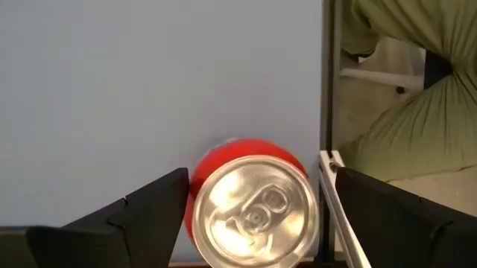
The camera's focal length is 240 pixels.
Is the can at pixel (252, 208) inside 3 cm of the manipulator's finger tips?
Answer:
Yes.
